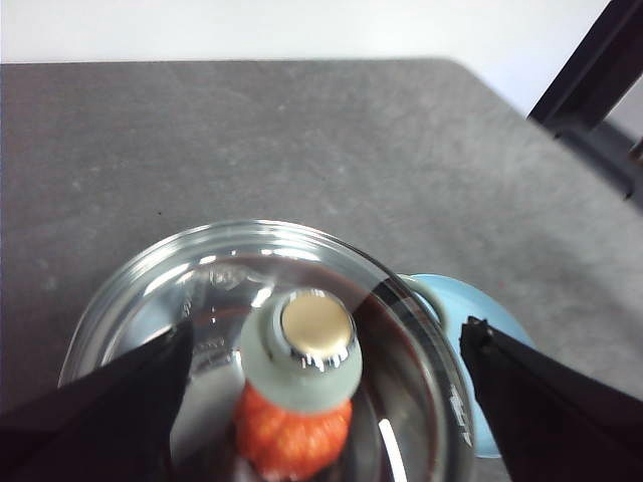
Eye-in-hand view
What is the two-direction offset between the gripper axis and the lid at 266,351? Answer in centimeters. 3.4 centimeters left, 7.4 centimeters down
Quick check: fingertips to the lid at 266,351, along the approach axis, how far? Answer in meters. approx. 0.100 meters
